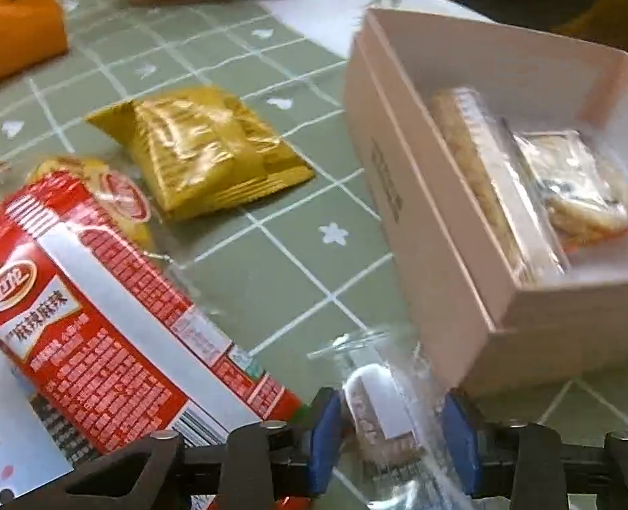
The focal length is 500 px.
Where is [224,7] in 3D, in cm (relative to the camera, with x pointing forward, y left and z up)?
(39.3, 8.4, 21.4)

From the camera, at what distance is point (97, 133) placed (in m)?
0.27

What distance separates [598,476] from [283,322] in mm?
136

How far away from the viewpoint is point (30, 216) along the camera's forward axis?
0.474ft

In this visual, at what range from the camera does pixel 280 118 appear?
288 millimetres

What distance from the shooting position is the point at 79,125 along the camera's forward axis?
0.898 ft

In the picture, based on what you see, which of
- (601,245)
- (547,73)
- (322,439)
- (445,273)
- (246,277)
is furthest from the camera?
(547,73)

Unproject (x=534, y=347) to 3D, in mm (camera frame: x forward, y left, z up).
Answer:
(151, -72, -30)

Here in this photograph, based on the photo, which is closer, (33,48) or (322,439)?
(322,439)

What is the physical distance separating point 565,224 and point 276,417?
173 millimetres

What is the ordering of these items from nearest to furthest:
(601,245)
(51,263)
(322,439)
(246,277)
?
(322,439)
(51,263)
(246,277)
(601,245)

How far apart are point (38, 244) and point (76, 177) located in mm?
38

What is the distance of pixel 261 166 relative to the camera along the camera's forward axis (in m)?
0.24

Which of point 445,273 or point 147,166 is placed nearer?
point 445,273

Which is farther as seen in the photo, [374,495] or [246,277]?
[246,277]

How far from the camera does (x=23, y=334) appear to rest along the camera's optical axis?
0.410 ft

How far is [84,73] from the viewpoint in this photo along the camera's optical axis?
1.030 ft

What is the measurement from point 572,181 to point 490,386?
0.14 meters

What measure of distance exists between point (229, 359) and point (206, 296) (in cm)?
5.0

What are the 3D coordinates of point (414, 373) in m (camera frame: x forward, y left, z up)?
(0.181, -0.037, -0.045)

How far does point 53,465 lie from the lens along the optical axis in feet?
0.43

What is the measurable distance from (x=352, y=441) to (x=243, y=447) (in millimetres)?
82

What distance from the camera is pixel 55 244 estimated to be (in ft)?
0.47
